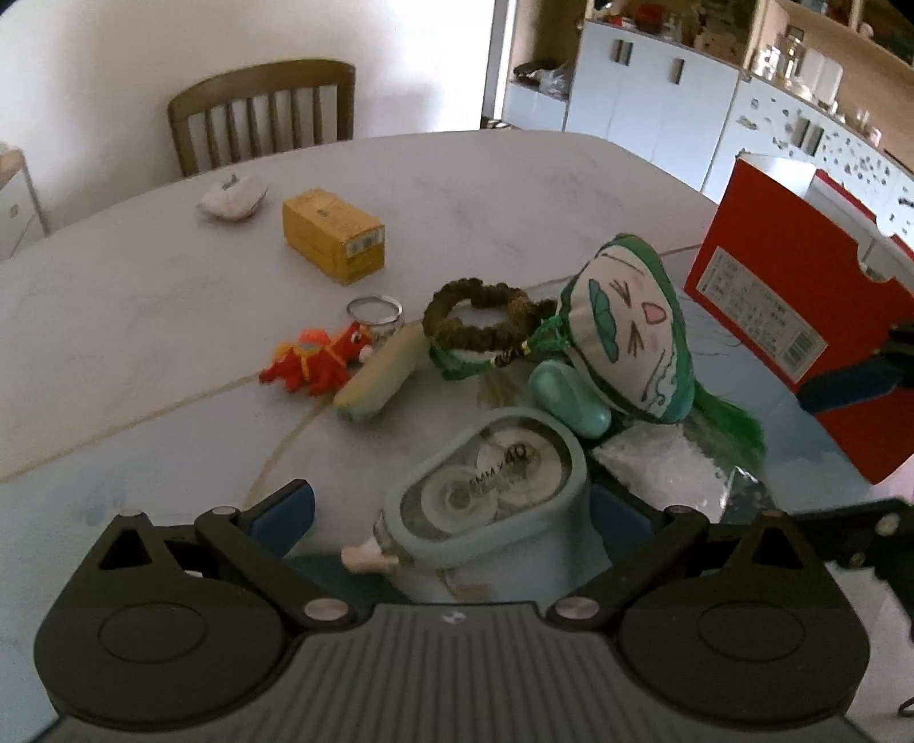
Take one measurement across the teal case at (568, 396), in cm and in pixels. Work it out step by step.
Actual span: about 4.0 cm
Endpoints: (533, 370), (609, 427)
Span in the image = sqrt((609 - 533)^2 + (427 - 370)^2) = 95 px
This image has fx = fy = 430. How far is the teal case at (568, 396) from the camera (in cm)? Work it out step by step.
Depth = focal length * actual span / span in the image = 430 * 4.0 / 95 = 18.1 cm
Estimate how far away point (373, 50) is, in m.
0.84
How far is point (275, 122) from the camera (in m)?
0.84
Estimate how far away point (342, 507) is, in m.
0.15
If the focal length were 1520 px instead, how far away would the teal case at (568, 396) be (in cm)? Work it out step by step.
Depth = focal length * actual span / span in the image = 1520 * 4.0 / 95 = 64.0 cm
